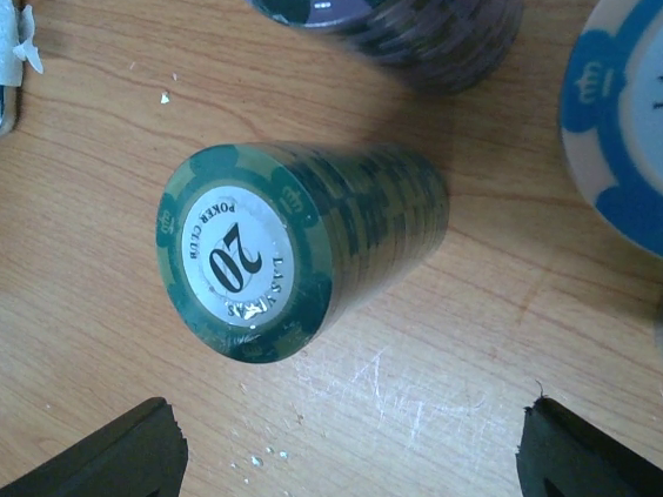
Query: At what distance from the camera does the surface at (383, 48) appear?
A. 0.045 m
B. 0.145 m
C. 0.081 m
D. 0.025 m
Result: C. 0.081 m
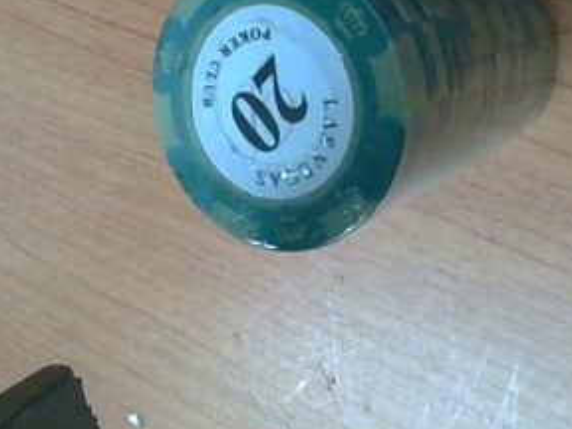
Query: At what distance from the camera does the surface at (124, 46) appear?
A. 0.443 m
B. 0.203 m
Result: B. 0.203 m
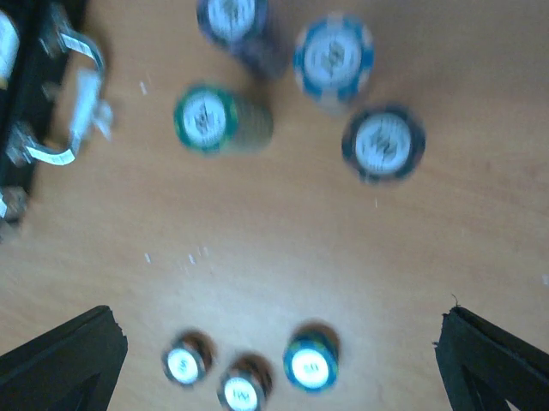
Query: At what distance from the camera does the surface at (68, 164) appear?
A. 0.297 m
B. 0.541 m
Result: A. 0.297 m
